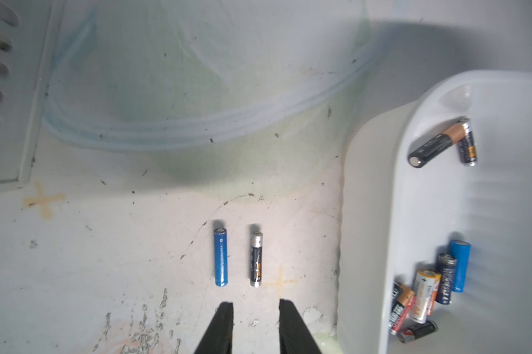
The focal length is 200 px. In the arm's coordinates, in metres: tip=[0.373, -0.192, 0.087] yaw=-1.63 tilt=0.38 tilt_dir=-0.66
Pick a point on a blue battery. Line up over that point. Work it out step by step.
Blue battery: pixel (221, 258)
Going straight down, the gripper lands at: (237, 237)
Error right in the image ≈ -0.014 m
Error up in the image ≈ -0.012 m
Image right, in the arm's axes = (cos(yaw), sin(yaw)) = (cos(-1.63), sin(-1.63)) = (-0.059, -0.998)
Image up, in the arm's axes = (-sin(yaw), cos(yaw)) = (0.998, -0.059)
Move = error right × image right + error up × image up = -0.014 × (-0.059, -0.998) + (-0.012) × (0.998, -0.059) = (-0.011, 0.015) m
Target = tip + move = (0.373, -0.192) + (-0.011, 0.015) = (0.362, -0.177) m
Length of the move = √((-0.011)² + 0.015²) = 0.019 m
Lined up to begin with (within 0.02 m)? 0.019 < 0.02, so yes
